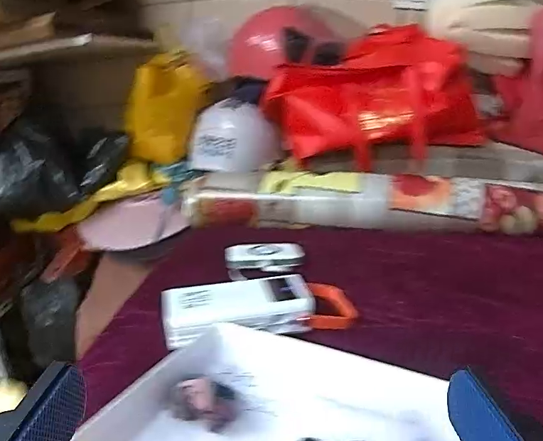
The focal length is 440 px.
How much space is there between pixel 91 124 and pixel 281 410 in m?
1.038

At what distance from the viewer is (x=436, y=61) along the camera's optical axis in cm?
73.9

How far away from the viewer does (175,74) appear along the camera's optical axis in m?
0.905

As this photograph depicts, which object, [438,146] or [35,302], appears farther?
[35,302]

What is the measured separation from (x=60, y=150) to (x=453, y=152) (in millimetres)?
832

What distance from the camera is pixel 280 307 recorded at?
1.428ft

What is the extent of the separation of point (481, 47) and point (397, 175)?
0.372 metres

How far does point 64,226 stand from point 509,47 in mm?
1094

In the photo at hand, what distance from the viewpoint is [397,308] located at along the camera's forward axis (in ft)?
1.598

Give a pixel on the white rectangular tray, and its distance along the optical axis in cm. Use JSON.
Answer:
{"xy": [158, 375], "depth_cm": 32.5}

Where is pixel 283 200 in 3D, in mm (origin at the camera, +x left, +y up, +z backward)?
(-20, 33, -721)

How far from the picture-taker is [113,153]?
912 millimetres

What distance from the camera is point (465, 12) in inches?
29.64

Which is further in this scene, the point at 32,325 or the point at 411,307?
the point at 32,325

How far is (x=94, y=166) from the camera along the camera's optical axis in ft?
2.979

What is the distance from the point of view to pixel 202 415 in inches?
11.88

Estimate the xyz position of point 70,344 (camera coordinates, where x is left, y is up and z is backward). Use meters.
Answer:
(0.489, -0.295, -0.953)

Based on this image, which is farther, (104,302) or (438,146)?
(104,302)
